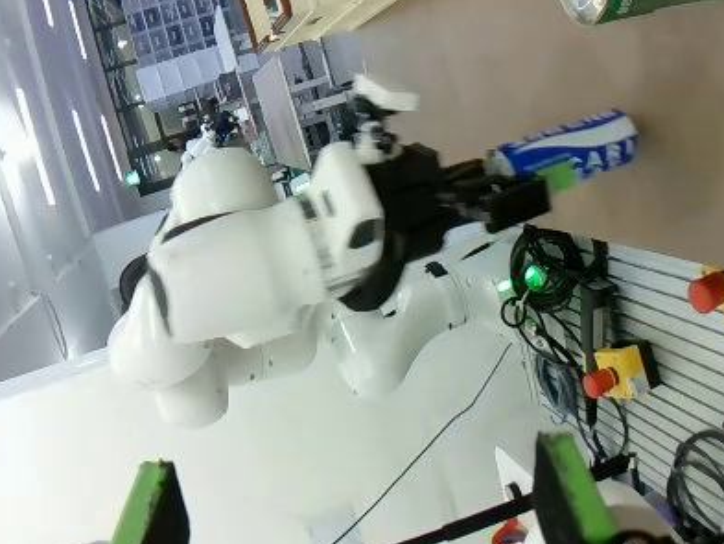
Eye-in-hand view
Prompt: is the spot at (x=669, y=218) nearer to camera compared to the spot at (x=435, y=450)
Response: yes

Prompt: Say how far the spot at (x=422, y=436) is from the spot at (x=308, y=419).
Response: 0.9 ft

Prompt: Depth to the spot at (x=422, y=436), please.
Response: 5.3 ft

Prompt: Depth estimate for the spot at (x=323, y=526), please.
Response: 5.3 ft

Prompt: What is the direct line distance between the spot at (x=323, y=526) and the spot at (x=435, y=450)?
Response: 1.1 ft

Prompt: How far back from the lens is the spot at (x=308, y=419)?
Response: 5.2 ft

